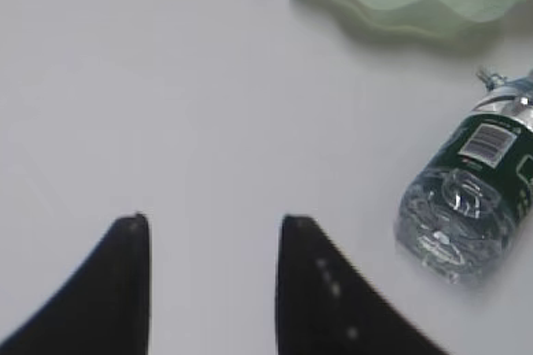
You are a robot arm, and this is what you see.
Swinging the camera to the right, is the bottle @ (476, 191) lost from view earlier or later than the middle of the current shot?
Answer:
Later.
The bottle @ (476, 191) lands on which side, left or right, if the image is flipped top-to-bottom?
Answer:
Right.
